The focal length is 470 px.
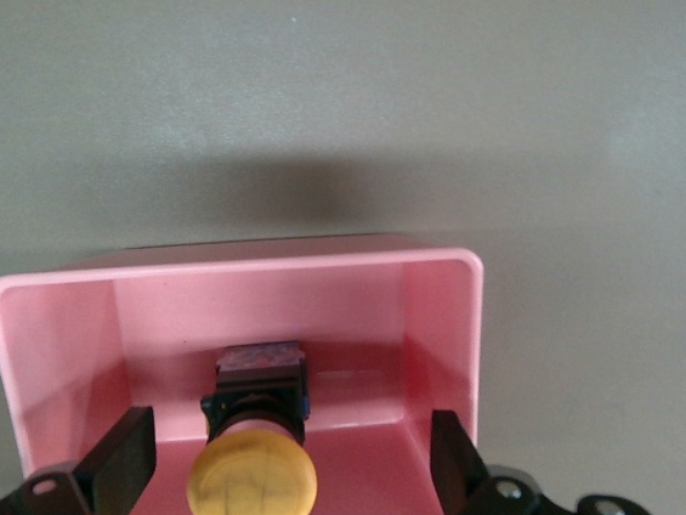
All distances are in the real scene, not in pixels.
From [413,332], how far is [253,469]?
0.312 ft

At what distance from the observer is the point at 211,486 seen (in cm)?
13.6

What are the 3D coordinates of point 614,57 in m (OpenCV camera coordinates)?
(0.119, -0.088, 0.207)

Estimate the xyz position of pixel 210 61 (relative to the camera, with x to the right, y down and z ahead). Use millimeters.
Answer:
(-54, -80, 188)

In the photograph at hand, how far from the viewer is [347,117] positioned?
0.199 meters

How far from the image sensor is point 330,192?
0.205 meters

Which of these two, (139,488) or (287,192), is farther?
(287,192)

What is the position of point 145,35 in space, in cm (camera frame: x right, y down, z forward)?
(-7.9, -8.9, 18.3)

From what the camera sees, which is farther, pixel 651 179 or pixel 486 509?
pixel 651 179

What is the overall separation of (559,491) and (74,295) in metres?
0.254

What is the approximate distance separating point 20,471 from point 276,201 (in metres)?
0.177

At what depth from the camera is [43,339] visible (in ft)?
0.479

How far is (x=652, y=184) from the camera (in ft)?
0.727

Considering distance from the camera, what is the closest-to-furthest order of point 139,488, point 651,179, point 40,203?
point 139,488, point 40,203, point 651,179

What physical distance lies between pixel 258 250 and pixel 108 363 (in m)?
0.083

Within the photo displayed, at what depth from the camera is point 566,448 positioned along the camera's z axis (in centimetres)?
24.8

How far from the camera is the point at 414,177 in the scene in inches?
8.16

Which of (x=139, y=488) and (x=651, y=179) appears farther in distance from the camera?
(x=651, y=179)

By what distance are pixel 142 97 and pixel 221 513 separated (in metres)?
0.156

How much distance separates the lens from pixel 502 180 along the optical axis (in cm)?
21.2

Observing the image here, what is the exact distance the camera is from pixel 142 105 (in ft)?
0.618

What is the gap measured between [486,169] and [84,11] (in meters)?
0.178

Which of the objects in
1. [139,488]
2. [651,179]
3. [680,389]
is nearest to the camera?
[139,488]
